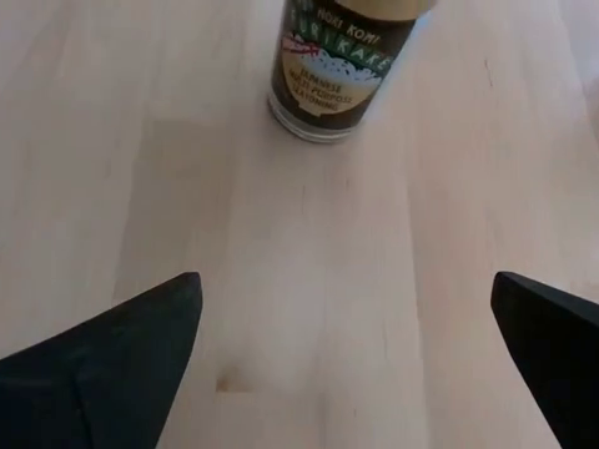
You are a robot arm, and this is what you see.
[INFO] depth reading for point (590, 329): 7.5cm.
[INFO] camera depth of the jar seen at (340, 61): 16.7cm.
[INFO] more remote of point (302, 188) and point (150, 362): Point (302, 188).
